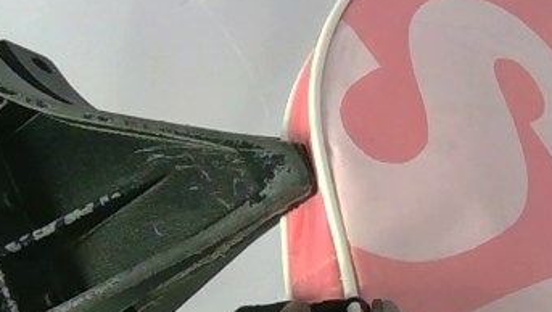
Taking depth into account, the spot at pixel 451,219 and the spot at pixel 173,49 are 35.6 centimeters apart.
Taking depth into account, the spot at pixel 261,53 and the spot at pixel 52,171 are 32.4 centimeters apart.
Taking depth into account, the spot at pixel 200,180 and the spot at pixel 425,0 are 9.7 centimeters apart.
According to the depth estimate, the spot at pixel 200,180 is 17.6 centimeters from the camera.
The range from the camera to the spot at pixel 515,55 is 21.9 centimeters.
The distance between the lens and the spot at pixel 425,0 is 22.1 centimeters.
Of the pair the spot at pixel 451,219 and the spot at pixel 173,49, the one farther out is the spot at pixel 173,49.
